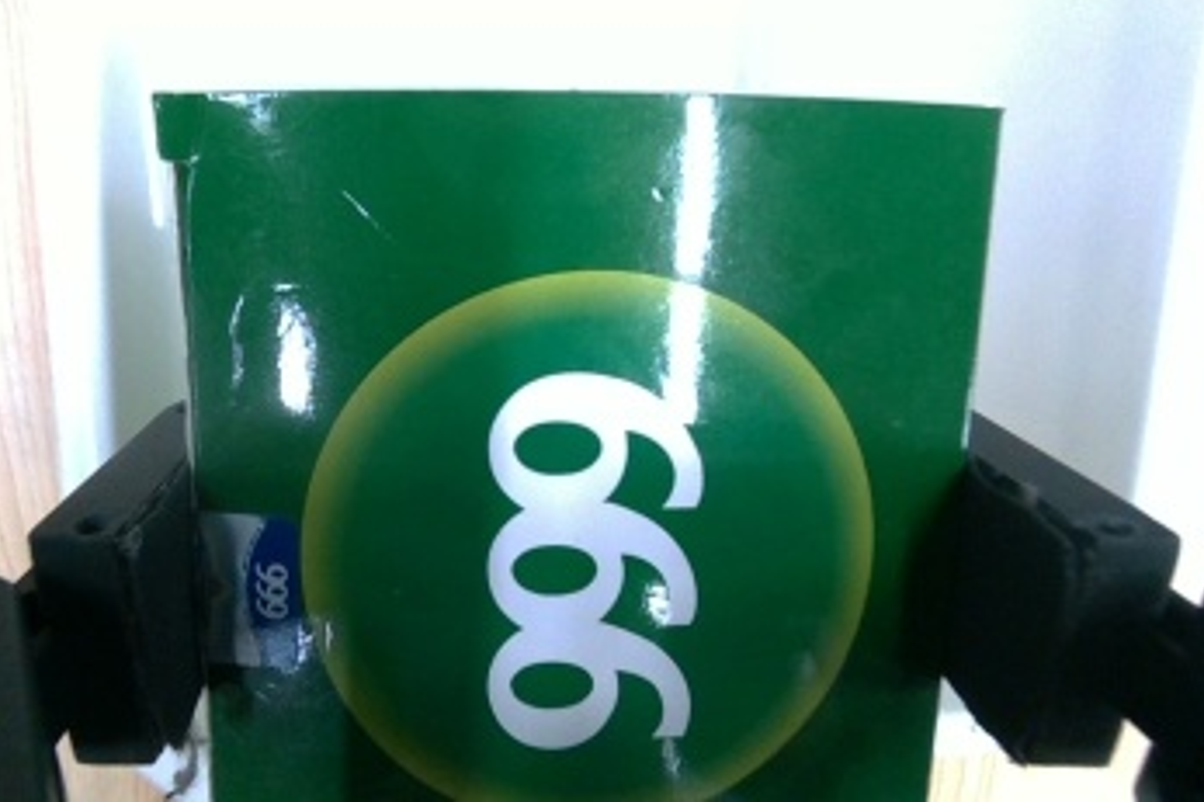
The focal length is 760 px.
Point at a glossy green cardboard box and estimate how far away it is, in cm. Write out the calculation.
Pixel: (584, 314)
Edges: (196, 446), (959, 446)
Apparent span = 959 - 196 = 763 px
Physical span: about 7.7 cm
Depth = focal length * physical span / apparent span = 760 * 7.7 / 763 = 7.7 cm
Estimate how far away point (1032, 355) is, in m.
0.269
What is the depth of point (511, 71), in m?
0.226
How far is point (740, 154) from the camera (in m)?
0.069
